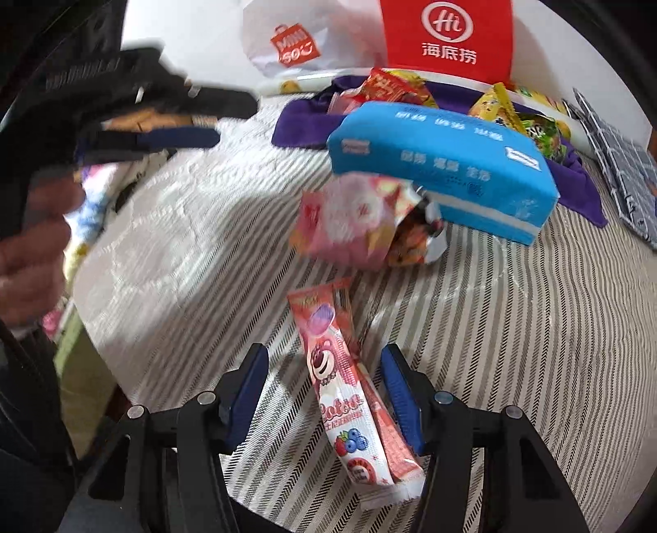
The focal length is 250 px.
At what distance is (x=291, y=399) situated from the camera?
12.0cm

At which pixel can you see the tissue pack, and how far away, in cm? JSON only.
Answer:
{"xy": [444, 164], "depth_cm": 12.5}

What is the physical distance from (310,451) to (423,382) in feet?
0.22

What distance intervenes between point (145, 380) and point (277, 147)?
0.899ft

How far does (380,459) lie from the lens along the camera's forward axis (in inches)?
3.28

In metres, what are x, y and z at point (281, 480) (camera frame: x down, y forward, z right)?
(0.097, 0.097, -0.021)

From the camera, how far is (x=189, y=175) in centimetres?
28.0

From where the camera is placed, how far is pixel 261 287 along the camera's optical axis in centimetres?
16.1

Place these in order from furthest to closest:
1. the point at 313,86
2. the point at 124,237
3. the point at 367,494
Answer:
the point at 313,86, the point at 124,237, the point at 367,494

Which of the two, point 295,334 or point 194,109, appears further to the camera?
point 295,334

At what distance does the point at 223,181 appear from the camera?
246 millimetres

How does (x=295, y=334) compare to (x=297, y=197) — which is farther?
(x=297, y=197)

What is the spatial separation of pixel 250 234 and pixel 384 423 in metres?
0.16

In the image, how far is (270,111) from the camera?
35.7cm

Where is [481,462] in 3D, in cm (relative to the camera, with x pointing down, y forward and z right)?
(8.8, 8.3, 7.8)

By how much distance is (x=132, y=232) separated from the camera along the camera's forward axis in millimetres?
241

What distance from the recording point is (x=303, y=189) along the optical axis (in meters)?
0.21

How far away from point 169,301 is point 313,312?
0.12m

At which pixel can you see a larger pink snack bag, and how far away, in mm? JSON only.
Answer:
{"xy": [353, 230], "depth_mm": 109}

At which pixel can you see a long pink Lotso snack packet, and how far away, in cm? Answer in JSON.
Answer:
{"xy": [349, 406], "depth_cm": 9.8}
